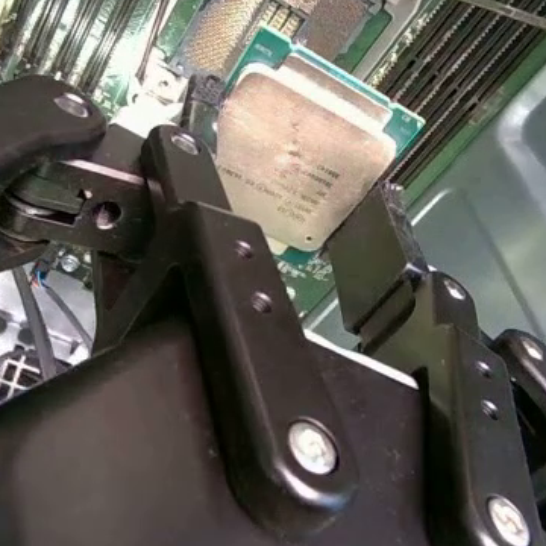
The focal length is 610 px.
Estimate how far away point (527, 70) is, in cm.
21.9
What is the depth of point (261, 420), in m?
0.07
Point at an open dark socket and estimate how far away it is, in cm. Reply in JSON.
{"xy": [272, 6], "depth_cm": 20.3}
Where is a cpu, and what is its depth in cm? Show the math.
Position in the image: (308, 147)
Opposite edges: (221, 101), (367, 191)
Size in the image = sqrt((367 - 221)^2 + (191 - 101)^2) = 172 px
Real size: about 4.4 cm
Distance from the camera = focal length * real size / size in the image = 610 * 4.4 / 172 = 15.6 cm
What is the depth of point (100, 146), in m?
0.11
